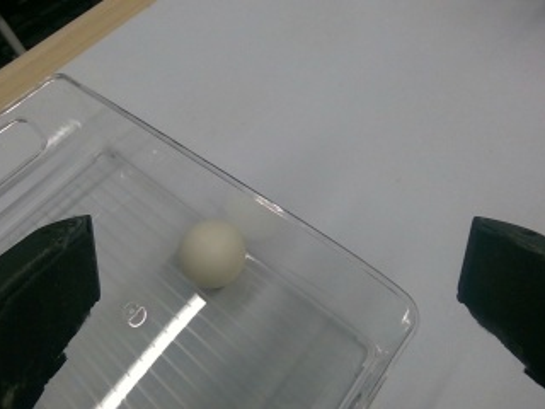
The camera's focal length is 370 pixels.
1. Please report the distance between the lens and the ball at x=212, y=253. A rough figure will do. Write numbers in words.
Twenty-one centimetres
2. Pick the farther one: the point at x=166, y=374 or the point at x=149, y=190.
The point at x=149, y=190
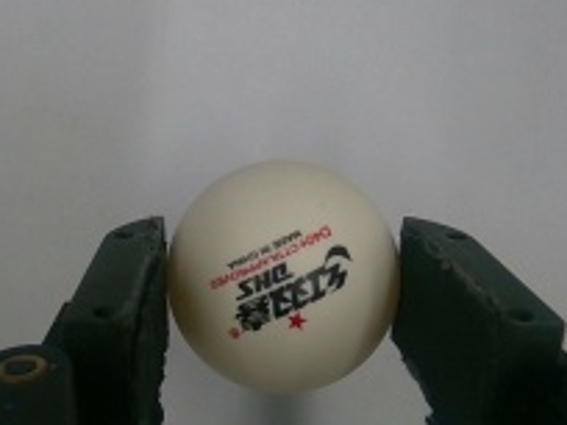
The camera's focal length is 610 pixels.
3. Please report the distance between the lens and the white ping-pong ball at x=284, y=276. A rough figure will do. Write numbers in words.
Eight centimetres
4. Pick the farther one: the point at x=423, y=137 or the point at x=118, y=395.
The point at x=423, y=137
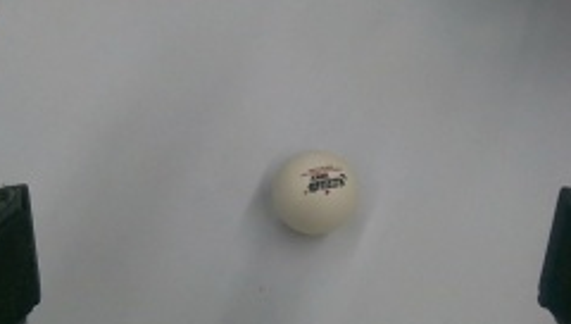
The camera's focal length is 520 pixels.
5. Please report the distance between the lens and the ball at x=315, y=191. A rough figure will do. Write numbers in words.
Twenty-three centimetres
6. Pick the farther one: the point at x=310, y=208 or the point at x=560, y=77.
The point at x=560, y=77
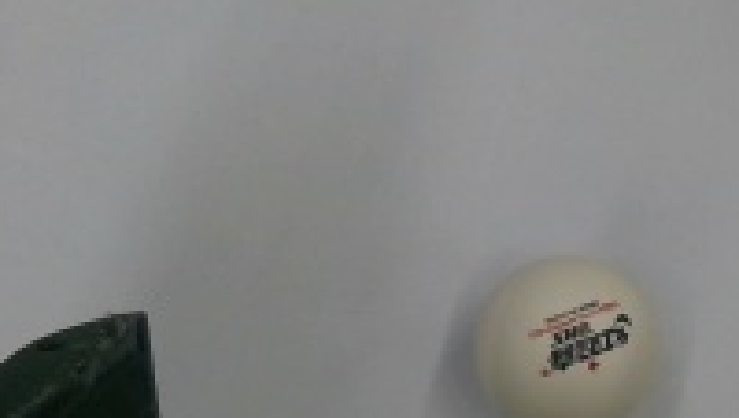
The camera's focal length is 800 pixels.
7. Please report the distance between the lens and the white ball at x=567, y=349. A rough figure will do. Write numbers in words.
Sixteen centimetres
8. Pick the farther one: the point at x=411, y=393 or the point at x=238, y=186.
The point at x=238, y=186
